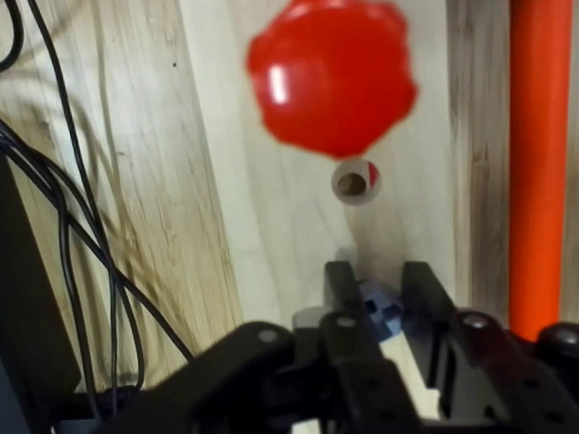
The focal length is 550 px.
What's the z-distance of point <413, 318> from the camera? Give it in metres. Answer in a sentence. Looking through the camera, point <413, 318> is about 0.159 metres away.
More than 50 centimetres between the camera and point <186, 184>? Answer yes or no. no
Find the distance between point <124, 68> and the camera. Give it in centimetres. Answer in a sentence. From where the picture was taken, point <124, 68> is about 27.8 centimetres away.
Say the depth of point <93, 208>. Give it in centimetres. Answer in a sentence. Point <93, 208> lies at roughly 29.0 centimetres from the camera.
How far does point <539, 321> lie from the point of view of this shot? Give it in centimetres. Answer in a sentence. Seen from the camera, point <539, 321> lies at a depth of 22.7 centimetres.
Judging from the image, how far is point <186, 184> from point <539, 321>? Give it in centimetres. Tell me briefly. Straight-line distance, point <186, 184> to point <539, 321>: 18.5 centimetres.
